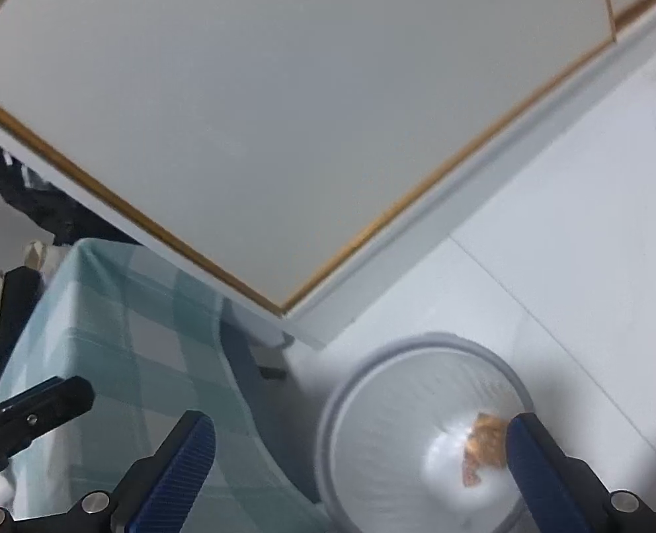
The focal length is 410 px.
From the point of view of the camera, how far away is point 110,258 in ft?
1.50

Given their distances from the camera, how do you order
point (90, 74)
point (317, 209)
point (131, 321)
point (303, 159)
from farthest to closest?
1. point (317, 209)
2. point (303, 159)
3. point (131, 321)
4. point (90, 74)

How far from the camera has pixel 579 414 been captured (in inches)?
16.43

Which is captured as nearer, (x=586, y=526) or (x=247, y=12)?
(x=586, y=526)

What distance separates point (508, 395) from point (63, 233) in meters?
0.64

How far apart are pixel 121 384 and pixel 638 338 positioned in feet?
1.97

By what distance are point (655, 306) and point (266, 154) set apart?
0.53 m

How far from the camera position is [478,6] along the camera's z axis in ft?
1.38

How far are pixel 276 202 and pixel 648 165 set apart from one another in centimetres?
58.7

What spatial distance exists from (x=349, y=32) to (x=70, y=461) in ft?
1.56

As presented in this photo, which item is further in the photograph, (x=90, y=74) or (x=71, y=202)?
(x=71, y=202)

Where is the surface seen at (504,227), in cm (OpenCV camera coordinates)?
(28.1, -6.7, 60.8)

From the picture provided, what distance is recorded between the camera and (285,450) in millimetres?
464

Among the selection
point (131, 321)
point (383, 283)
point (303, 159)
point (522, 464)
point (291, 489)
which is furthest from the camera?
point (383, 283)

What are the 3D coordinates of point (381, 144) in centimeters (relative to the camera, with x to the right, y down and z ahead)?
(6.7, -15.7, 50.5)

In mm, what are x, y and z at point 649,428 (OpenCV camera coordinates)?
(388, 189, 352)

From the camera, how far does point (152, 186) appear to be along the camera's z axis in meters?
0.41

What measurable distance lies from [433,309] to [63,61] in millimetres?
588

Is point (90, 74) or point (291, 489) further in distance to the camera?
point (291, 489)

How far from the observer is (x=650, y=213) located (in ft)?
1.54

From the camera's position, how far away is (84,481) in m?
0.22

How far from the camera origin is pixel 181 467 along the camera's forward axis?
0.09 metres

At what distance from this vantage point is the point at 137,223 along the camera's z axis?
1.400 feet
